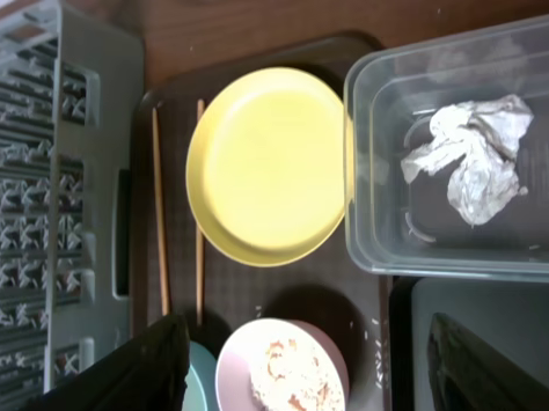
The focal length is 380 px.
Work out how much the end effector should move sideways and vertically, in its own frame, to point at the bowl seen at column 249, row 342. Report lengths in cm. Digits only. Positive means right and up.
[-5.0, -18.0]
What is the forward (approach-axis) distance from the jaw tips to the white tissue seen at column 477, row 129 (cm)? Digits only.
19.4
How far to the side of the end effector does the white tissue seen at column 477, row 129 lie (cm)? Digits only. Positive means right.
12.3
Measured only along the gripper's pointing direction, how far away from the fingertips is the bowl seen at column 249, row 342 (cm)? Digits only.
18.4
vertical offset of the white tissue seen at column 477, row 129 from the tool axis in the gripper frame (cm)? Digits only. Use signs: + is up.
1.1
